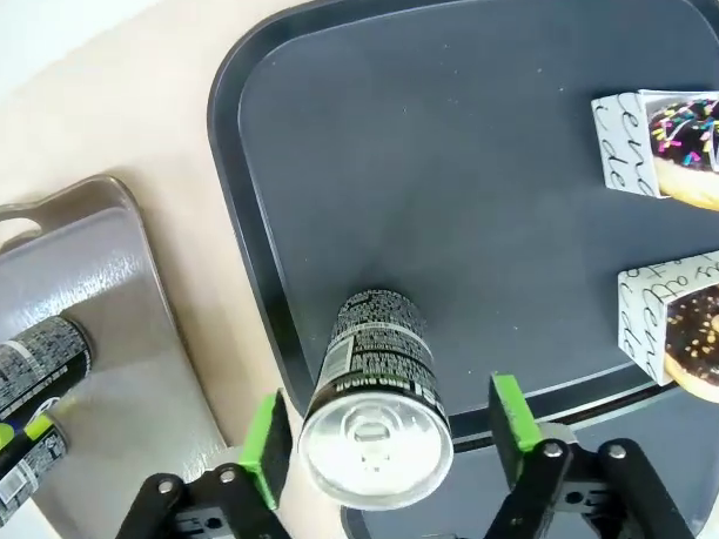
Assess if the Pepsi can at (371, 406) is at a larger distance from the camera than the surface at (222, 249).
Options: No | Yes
No
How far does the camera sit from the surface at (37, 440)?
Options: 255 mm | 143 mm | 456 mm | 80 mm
255 mm
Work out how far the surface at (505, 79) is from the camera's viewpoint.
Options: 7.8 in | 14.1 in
7.8 in
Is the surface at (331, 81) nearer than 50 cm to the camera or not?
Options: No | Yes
Yes
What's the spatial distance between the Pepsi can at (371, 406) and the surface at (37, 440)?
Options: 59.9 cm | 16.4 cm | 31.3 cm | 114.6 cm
31.3 cm
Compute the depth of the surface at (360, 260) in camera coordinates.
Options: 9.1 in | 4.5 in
9.1 in
